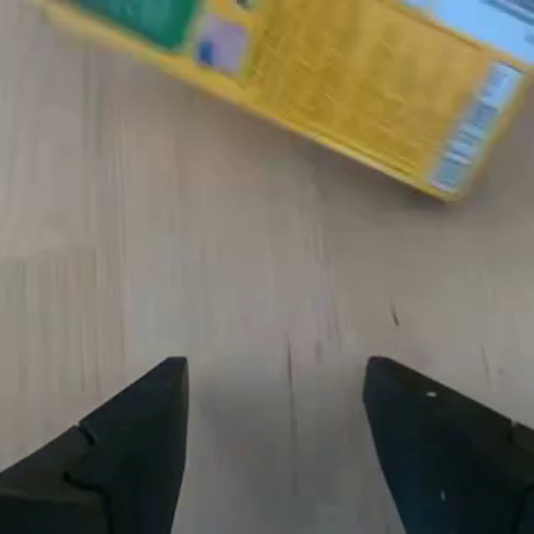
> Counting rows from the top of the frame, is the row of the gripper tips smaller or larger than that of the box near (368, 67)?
Larger.
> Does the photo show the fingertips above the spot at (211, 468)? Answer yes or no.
Yes.
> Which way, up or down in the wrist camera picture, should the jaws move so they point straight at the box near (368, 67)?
up
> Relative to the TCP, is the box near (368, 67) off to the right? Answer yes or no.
Yes.
